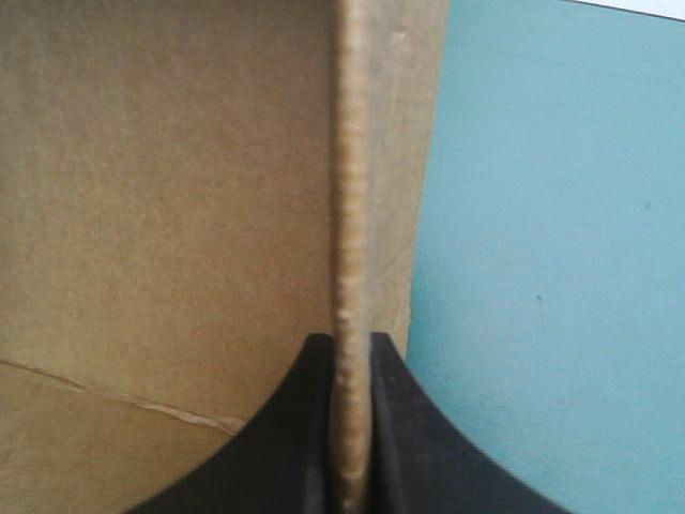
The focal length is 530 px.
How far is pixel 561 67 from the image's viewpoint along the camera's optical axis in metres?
0.36

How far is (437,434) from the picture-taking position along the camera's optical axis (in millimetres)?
79

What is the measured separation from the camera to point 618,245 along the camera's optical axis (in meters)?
0.32

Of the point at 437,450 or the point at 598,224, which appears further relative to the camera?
the point at 598,224

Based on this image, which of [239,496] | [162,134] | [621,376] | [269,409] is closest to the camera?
[239,496]

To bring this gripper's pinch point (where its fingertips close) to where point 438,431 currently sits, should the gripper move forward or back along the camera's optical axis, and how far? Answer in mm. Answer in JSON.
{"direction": "back", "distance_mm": 42}

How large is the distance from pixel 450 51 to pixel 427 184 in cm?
10.4

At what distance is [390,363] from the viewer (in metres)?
0.10

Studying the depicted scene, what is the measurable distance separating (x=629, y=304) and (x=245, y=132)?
0.800ft

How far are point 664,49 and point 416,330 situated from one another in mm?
250

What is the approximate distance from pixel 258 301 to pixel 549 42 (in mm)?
290

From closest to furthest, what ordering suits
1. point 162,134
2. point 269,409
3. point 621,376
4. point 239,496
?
point 239,496
point 269,409
point 162,134
point 621,376

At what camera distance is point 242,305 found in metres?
0.20

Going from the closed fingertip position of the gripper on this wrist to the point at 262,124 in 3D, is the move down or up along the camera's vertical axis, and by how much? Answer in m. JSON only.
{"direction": "up", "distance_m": 0.070}

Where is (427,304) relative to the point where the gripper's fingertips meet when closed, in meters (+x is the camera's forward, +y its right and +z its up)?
(0.199, 0.051, -0.012)

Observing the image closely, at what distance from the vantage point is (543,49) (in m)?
0.37

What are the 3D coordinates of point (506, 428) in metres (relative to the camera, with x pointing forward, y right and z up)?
(0.293, 0.091, -0.108)

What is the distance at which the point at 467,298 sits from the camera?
320mm

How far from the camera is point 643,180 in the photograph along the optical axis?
328mm

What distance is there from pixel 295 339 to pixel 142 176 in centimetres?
8.4

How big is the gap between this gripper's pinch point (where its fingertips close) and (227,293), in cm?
9.2

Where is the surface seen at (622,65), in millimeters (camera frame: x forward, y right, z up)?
(355, 187, 111)

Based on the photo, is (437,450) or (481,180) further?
(481,180)

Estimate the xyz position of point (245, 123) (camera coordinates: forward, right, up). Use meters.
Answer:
(0.186, -0.034, 0.038)

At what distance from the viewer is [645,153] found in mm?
333

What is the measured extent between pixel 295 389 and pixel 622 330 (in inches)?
10.59

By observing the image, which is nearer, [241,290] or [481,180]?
[241,290]
